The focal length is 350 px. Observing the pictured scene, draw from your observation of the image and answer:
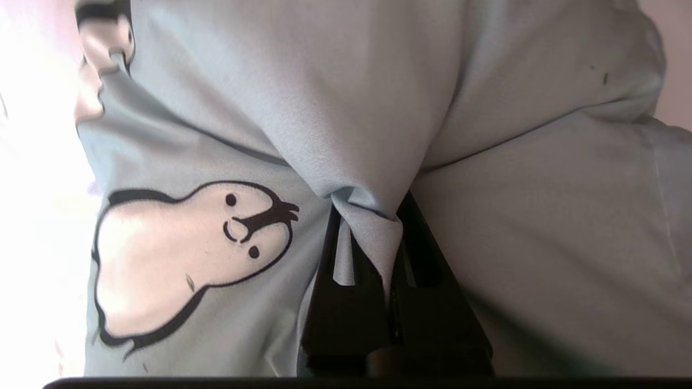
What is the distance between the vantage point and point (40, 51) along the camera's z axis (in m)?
0.560

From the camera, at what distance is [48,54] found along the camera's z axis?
0.560 metres

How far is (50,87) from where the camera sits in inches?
22.69

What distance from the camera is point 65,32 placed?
552 mm

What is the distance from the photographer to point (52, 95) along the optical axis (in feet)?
1.906

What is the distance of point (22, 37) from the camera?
1.841 ft

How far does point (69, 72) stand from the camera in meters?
0.564

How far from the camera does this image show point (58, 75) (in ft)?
1.861

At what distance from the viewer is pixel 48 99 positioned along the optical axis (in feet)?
1.919
